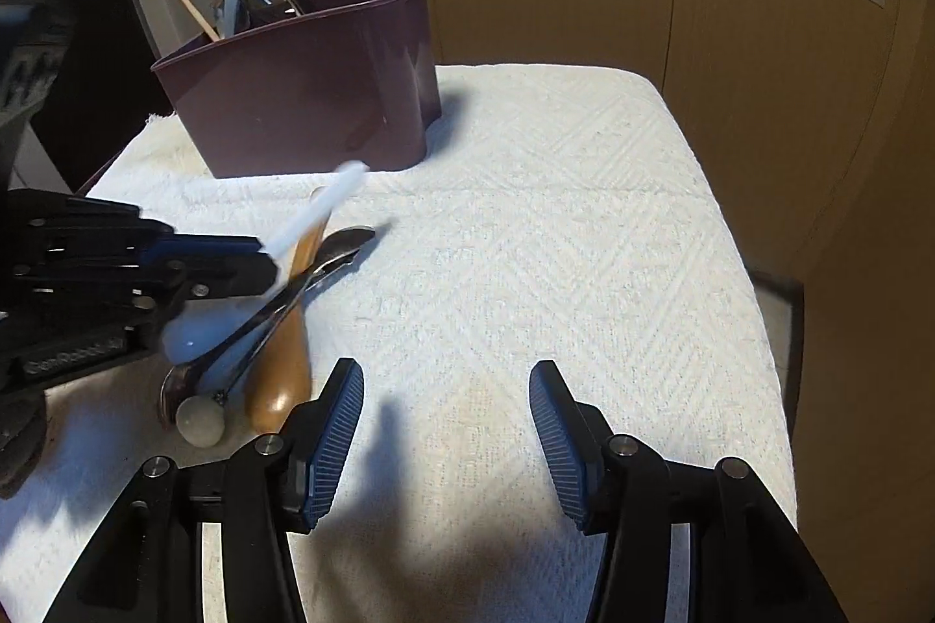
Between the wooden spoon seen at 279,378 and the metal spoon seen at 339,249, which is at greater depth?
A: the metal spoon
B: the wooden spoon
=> A
